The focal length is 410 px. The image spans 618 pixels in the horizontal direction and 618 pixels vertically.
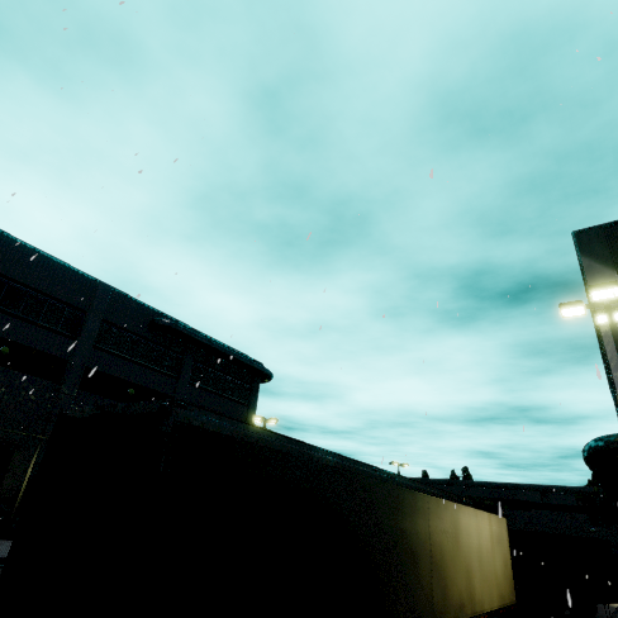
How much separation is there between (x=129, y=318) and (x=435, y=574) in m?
24.2

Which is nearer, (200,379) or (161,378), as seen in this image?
(161,378)

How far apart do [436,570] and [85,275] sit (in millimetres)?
24760

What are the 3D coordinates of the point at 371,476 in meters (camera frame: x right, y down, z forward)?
(1.10, 3.11, 7.71)

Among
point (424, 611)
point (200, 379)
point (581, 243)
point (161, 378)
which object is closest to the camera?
point (424, 611)

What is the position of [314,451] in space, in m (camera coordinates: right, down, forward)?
(0.04, 2.24, 6.45)

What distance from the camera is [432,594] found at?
351 inches

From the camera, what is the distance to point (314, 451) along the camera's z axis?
21.2ft

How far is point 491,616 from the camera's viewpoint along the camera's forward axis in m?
11.8

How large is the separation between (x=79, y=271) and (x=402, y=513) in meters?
24.2

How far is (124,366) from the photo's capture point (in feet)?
86.2

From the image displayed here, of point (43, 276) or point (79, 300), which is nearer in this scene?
point (43, 276)

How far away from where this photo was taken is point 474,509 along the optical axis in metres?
12.5

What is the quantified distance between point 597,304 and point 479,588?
9132mm

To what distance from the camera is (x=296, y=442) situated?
20.1 ft

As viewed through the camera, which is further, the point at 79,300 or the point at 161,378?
the point at 161,378

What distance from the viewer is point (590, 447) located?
14816 mm

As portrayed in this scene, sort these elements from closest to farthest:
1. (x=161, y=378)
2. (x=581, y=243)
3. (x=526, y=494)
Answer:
(x=581, y=243), (x=161, y=378), (x=526, y=494)

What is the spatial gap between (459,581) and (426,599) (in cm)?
221

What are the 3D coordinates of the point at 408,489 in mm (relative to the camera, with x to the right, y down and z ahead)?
(2050, 3851, 8956)

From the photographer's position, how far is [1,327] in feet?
67.7

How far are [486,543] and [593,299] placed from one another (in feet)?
26.5

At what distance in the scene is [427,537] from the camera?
9.29 metres
